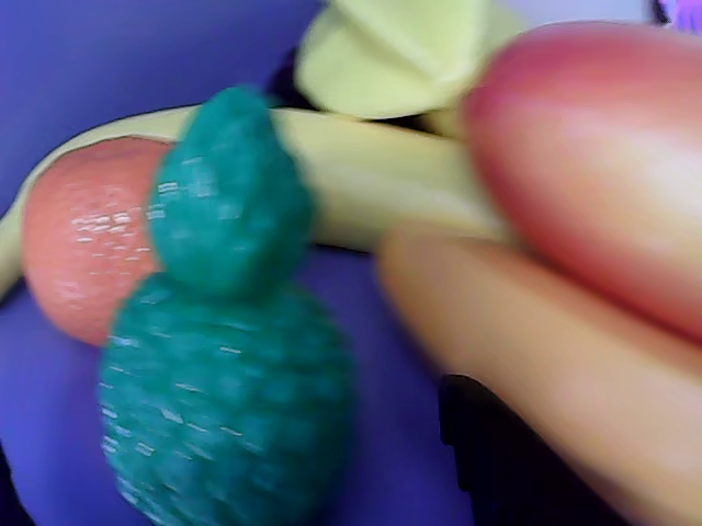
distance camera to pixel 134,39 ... 24.9 centimetres.
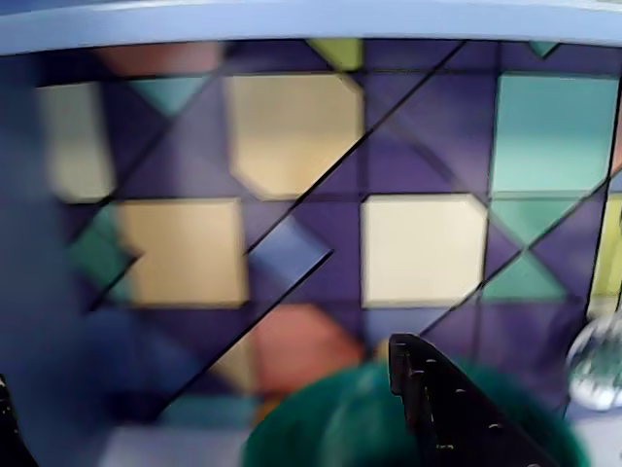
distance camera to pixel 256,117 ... 26.5 centimetres.
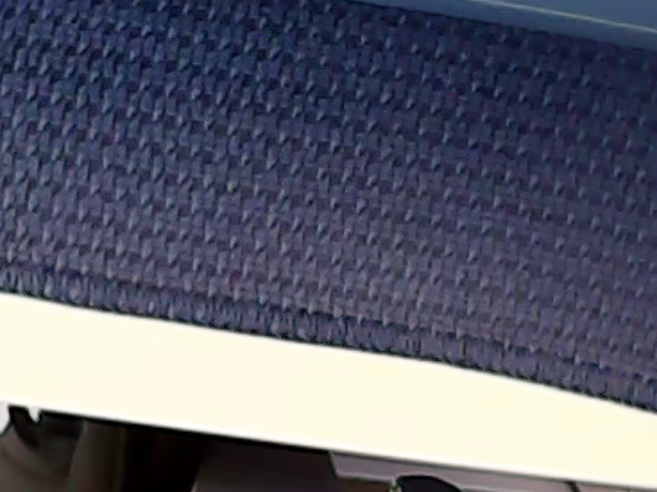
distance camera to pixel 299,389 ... 26.0 centimetres.
